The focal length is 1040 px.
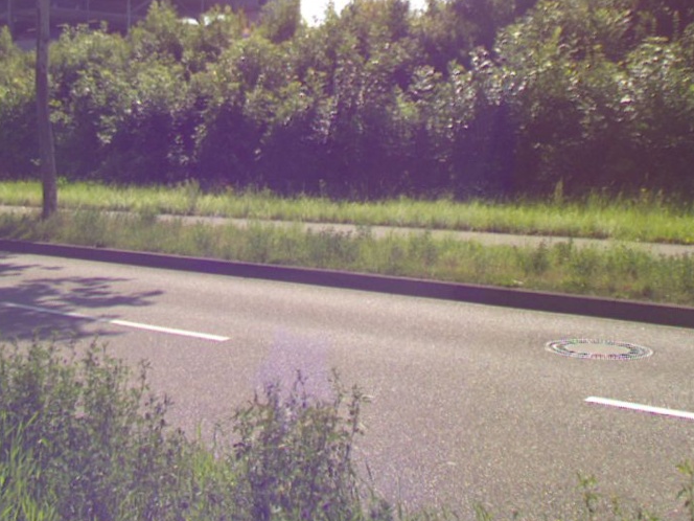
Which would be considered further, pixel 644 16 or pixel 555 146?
pixel 644 16

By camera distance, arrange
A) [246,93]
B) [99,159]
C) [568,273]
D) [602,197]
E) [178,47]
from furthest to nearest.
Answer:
[178,47] > [99,159] > [246,93] > [602,197] > [568,273]

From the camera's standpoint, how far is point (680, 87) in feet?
72.4

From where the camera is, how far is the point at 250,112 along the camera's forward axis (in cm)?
2811

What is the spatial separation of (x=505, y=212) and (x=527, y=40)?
31.1ft

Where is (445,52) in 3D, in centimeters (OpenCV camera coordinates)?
(270, -561, 2910)

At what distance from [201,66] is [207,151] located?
6609 mm

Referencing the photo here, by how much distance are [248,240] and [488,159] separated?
11.0 meters

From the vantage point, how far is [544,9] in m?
26.7

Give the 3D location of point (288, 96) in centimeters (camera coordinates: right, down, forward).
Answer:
(-165, -451, 2941)

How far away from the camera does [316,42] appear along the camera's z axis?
29339 mm

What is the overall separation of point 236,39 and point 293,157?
20.7 feet

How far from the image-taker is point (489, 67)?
24.3 meters

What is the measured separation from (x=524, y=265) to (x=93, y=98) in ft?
81.9

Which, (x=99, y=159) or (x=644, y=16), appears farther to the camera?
(x=99, y=159)

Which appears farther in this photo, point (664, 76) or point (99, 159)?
point (99, 159)

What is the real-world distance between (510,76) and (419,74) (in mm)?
2701

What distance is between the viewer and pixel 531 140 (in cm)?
2435

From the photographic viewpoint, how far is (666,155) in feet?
74.2

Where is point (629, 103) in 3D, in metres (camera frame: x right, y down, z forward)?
(6.02, -3.33, 23.07)

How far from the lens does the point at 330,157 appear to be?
2665 centimetres

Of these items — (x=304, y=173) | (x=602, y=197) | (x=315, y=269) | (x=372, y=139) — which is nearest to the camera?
(x=315, y=269)

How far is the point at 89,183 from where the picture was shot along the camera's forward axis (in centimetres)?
2885
